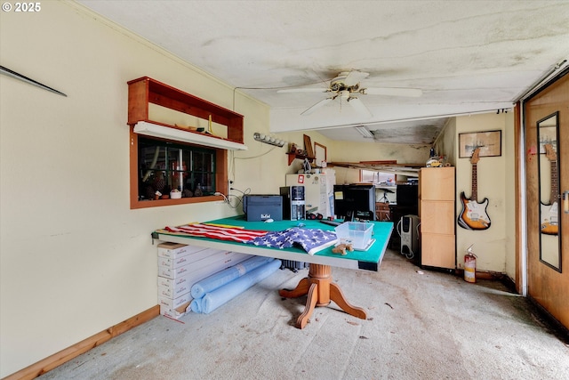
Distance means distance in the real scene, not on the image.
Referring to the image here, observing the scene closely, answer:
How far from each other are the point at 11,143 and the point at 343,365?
101 inches

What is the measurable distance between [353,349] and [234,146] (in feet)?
7.36

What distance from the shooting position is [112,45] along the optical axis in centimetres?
201

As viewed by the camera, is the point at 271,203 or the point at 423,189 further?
the point at 423,189

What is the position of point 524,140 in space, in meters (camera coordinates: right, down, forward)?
(2.68, -0.55, 2.75)

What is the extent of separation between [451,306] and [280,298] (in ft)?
5.76

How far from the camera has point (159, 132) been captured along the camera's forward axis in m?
2.05

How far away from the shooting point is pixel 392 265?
379 cm

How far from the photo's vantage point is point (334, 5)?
157cm

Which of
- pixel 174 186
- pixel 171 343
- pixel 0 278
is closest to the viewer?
pixel 0 278

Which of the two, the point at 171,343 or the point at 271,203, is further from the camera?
the point at 271,203

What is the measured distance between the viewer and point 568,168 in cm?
201

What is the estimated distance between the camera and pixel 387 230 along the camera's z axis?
2338 millimetres

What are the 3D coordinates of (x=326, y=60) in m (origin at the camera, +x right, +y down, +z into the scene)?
(0.39, -1.18, 2.25)

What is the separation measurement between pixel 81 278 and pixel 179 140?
53.1 inches

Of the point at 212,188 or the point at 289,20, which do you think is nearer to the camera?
the point at 289,20

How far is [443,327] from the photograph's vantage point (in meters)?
2.15

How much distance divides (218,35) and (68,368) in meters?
2.64

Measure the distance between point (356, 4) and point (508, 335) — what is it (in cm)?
278

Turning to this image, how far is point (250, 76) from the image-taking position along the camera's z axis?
2.74 m

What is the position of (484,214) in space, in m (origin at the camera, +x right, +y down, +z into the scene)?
(2.67, 0.32, 3.30)

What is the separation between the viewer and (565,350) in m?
1.85

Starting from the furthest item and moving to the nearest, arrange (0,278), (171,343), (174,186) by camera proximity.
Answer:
(174,186), (171,343), (0,278)
